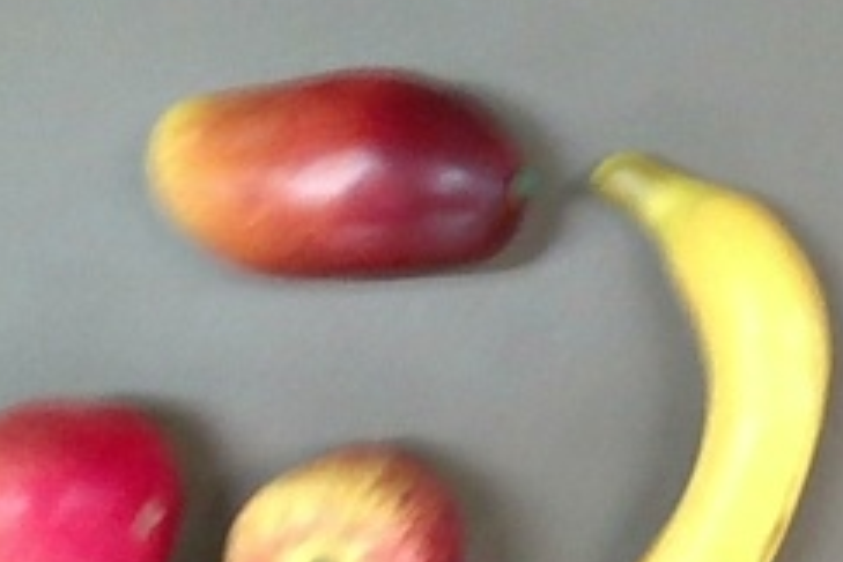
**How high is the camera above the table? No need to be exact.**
44 cm

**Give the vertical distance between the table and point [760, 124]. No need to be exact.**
0 cm

